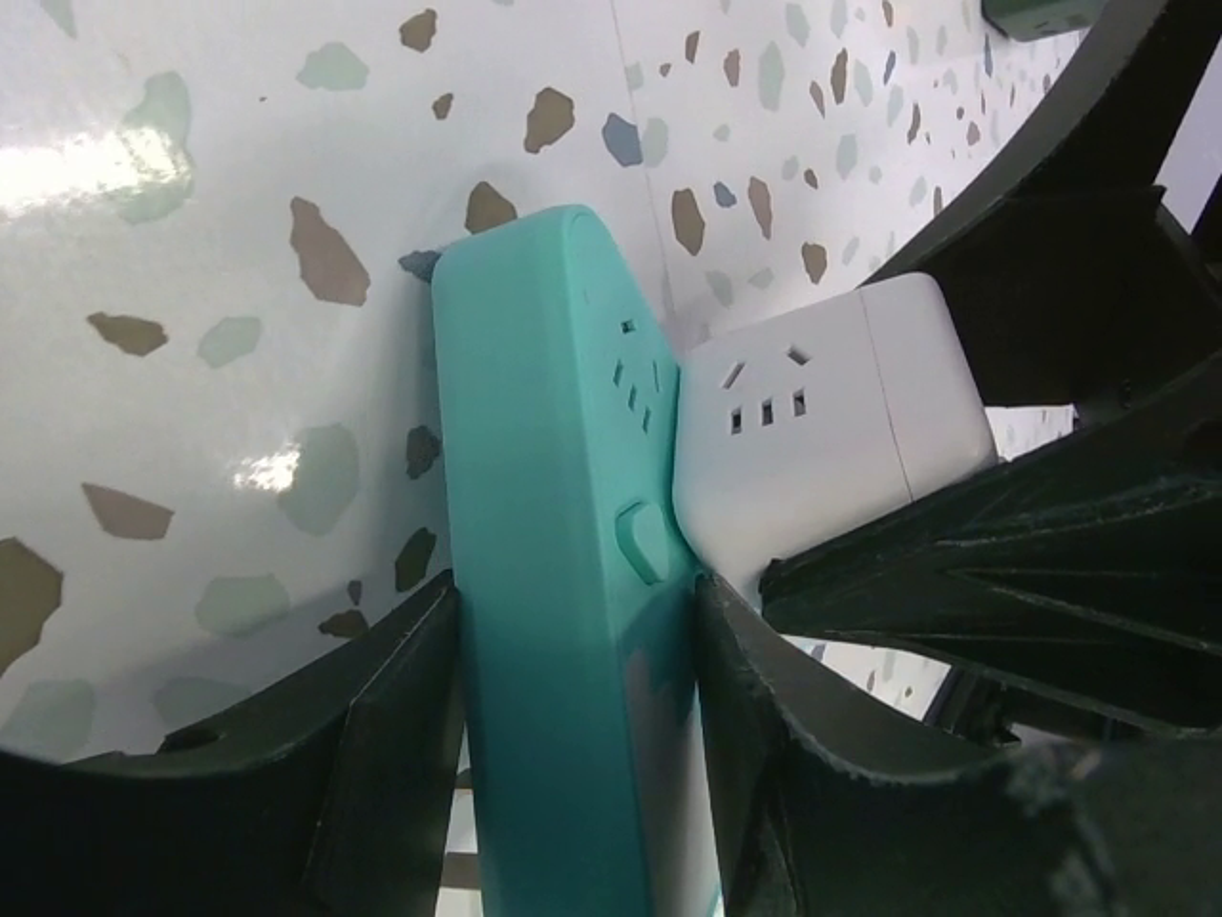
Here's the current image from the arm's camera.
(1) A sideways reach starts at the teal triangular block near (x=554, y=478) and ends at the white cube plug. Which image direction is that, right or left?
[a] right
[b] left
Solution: a
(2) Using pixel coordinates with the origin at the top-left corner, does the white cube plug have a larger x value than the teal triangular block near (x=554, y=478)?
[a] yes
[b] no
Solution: a
